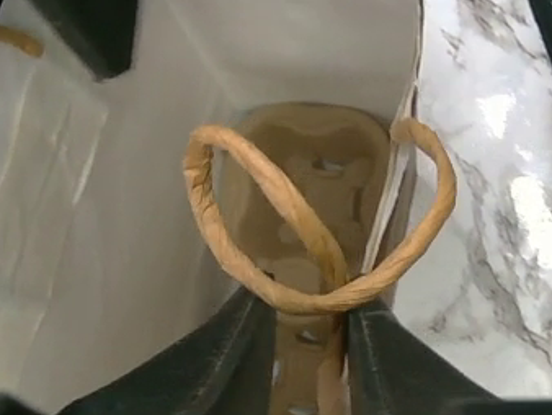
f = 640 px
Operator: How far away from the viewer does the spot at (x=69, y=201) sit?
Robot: About 22.8cm
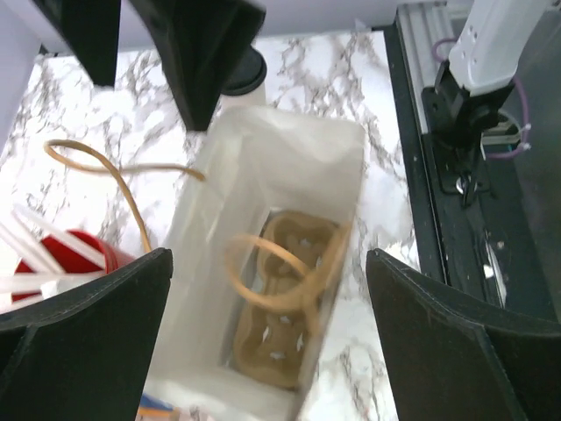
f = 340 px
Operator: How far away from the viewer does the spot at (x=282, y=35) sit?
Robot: About 69.0cm
